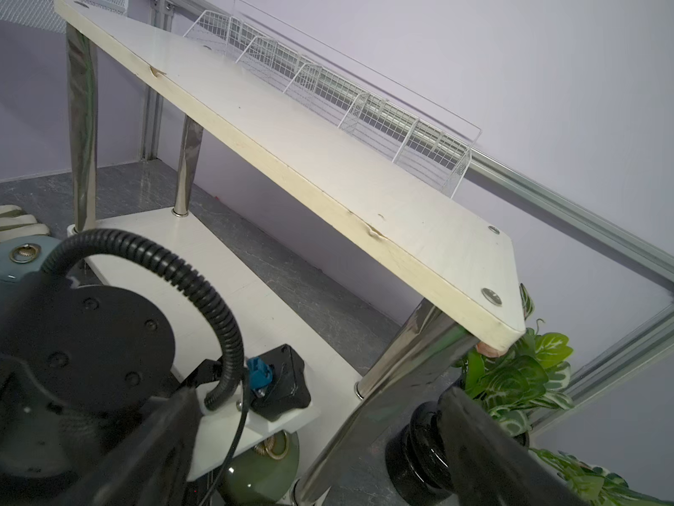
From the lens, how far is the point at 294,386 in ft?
0.530

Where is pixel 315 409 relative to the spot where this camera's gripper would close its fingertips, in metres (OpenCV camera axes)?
(-0.007, 0.041, 0.080)

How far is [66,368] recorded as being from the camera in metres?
0.099

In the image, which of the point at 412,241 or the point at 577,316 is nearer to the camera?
the point at 412,241

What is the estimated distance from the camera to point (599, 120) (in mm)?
467

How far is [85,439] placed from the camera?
9.5 cm

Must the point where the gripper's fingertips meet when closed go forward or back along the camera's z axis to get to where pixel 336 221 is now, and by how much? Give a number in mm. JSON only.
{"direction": "forward", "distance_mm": 80}

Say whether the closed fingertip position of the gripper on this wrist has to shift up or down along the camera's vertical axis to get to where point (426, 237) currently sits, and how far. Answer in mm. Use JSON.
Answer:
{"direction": "up", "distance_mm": 59}

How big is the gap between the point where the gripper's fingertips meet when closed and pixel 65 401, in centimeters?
8.9

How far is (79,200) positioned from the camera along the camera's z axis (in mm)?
351

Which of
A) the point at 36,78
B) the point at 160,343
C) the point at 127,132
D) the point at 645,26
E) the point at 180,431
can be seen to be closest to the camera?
the point at 180,431

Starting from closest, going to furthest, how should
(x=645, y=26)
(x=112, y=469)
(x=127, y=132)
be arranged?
1. (x=112, y=469)
2. (x=645, y=26)
3. (x=127, y=132)

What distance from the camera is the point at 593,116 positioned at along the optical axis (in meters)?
0.467

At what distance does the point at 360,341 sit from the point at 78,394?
55.9 cm

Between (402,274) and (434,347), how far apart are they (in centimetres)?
5.3

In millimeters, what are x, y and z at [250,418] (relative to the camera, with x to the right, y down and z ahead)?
(-52, 91, 166)

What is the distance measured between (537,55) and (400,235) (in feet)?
1.580

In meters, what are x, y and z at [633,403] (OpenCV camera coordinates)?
(0.570, 0.271, 0.598)

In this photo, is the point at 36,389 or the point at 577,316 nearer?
the point at 36,389

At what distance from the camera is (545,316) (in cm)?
60.8

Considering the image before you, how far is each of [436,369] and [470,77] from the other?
0.489 metres

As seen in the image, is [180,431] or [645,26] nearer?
[180,431]

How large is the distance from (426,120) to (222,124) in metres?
0.442

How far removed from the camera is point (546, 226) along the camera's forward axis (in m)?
0.554

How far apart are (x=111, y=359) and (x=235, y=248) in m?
0.566

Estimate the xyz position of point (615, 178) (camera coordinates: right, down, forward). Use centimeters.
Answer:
(44.3, -11.2, 48.4)

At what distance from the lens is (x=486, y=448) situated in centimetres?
7.3
